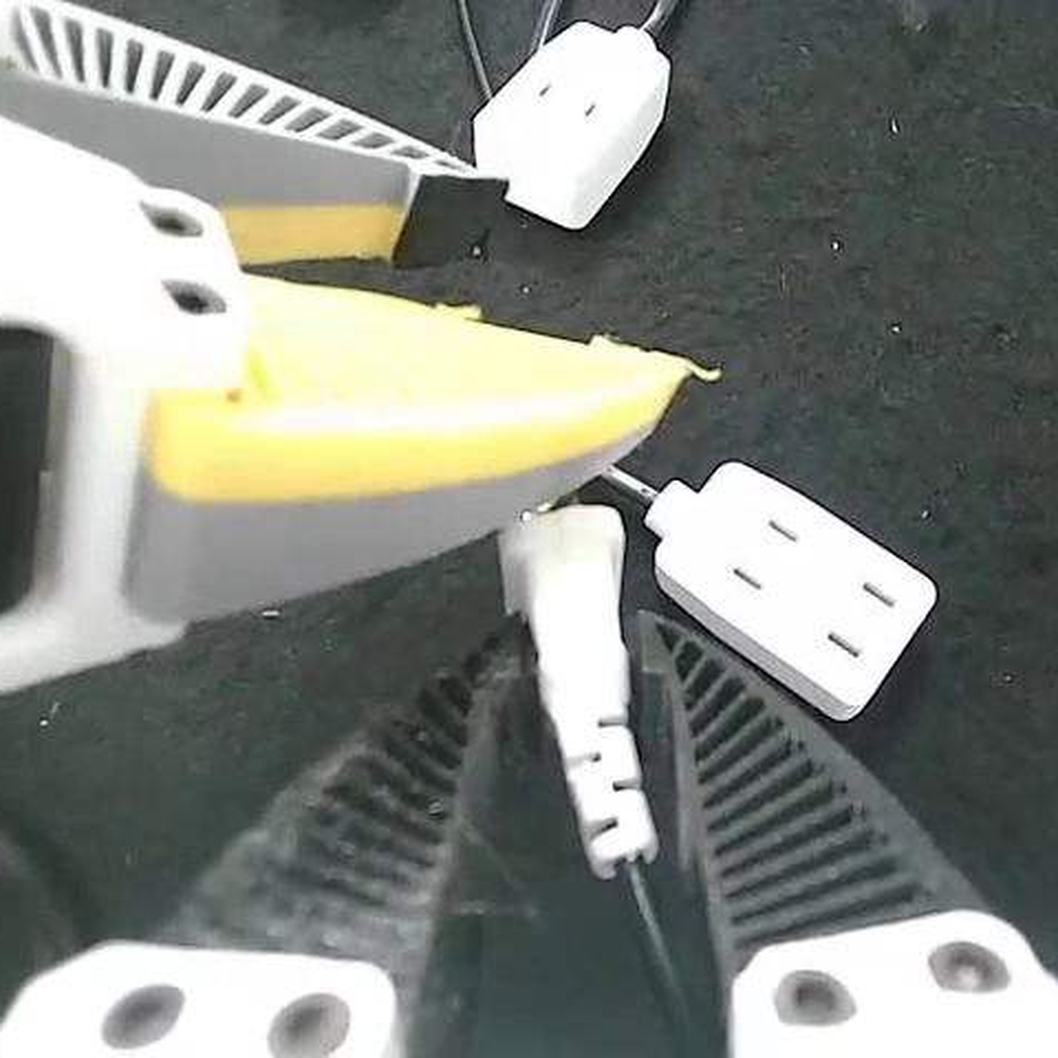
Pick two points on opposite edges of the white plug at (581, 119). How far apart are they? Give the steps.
Actual size ≈ 3.2 cm
Endpoints: (519, 72), (636, 162)
Size in the image = sqrt((636 - 519)^2 + (162 - 72)^2) = 148 px
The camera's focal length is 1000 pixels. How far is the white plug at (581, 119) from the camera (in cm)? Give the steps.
Depth = focal length * actual size / size in the image = 1000 * 3.2 / 148 = 21.6 cm
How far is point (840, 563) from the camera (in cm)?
18.8
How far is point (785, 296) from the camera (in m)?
0.233
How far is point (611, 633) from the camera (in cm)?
12.1
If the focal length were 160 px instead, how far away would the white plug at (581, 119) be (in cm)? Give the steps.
Depth = focal length * actual size / size in the image = 160 * 3.2 / 148 = 3.5 cm
